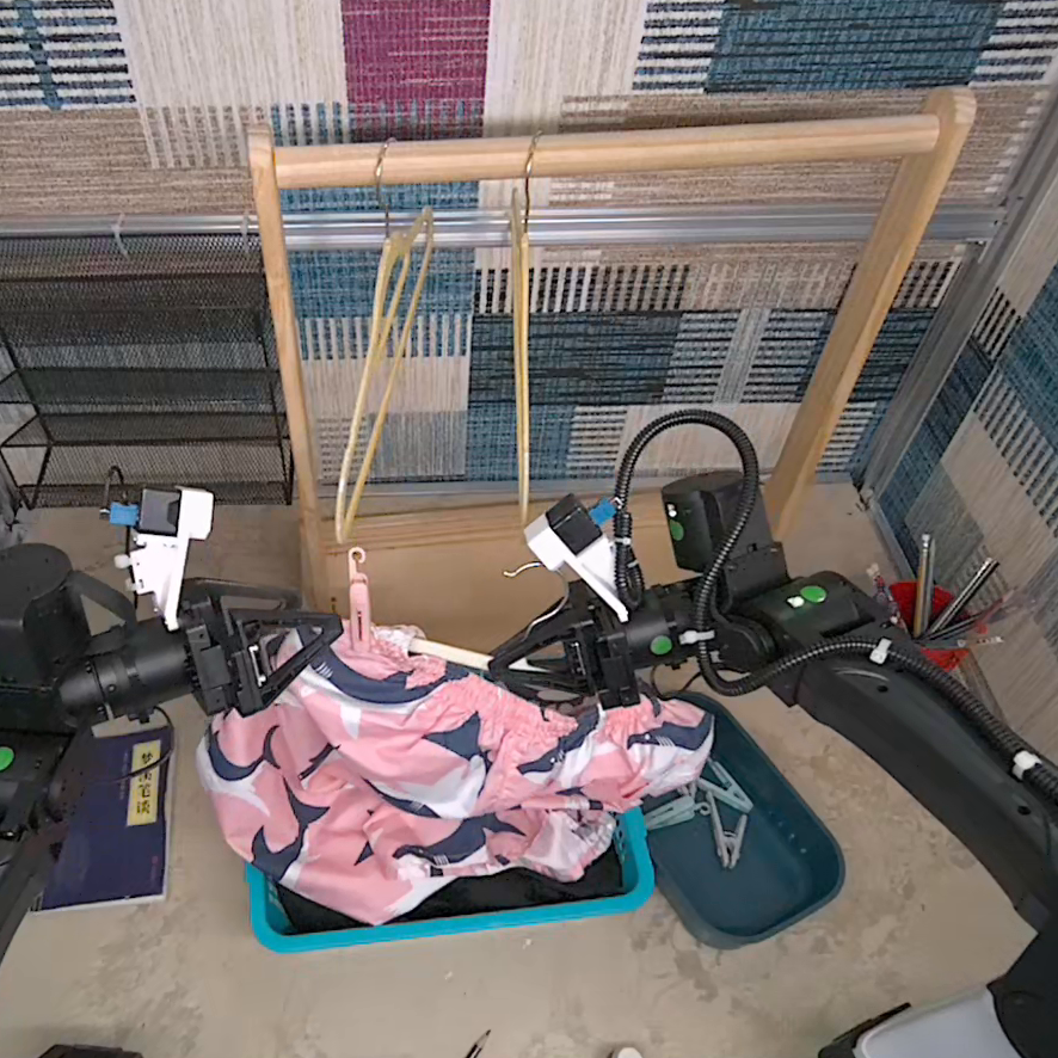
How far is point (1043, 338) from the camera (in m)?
0.931
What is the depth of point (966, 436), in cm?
107.3
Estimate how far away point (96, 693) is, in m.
0.568
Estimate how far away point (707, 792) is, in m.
0.939
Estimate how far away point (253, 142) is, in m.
0.637
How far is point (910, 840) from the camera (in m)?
0.921
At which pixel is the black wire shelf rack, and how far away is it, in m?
(109, 370), 1.116 m
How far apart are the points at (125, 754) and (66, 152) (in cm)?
61.4
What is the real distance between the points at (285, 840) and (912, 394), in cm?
92.9
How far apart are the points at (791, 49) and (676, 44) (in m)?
0.108
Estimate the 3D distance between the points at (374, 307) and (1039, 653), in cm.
79.5
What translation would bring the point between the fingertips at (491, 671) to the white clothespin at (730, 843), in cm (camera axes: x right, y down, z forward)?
25.6, 19.2, 20.2
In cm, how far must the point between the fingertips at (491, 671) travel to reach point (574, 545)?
12.3
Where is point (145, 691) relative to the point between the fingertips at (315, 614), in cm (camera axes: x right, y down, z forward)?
-10.3, 4.7, -6.6
